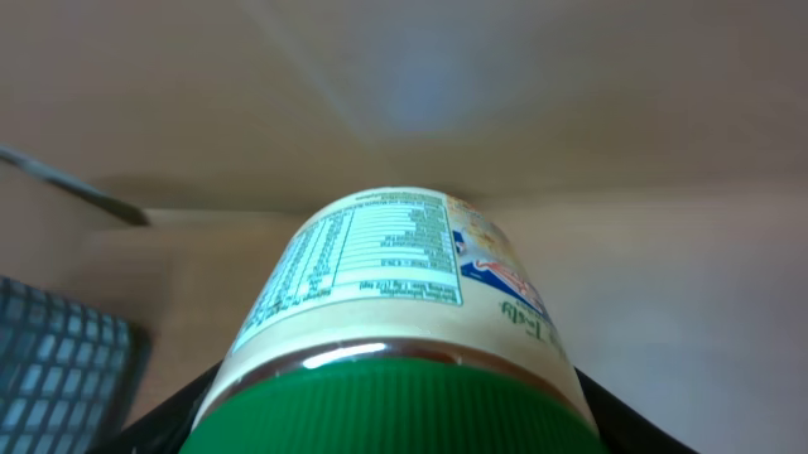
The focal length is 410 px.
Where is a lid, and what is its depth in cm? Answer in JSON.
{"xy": [388, 405], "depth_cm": 4.9}
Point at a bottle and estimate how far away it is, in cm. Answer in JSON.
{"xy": [397, 357], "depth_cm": 5.6}
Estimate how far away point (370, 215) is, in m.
0.09
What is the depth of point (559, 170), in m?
0.39
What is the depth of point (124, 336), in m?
0.56
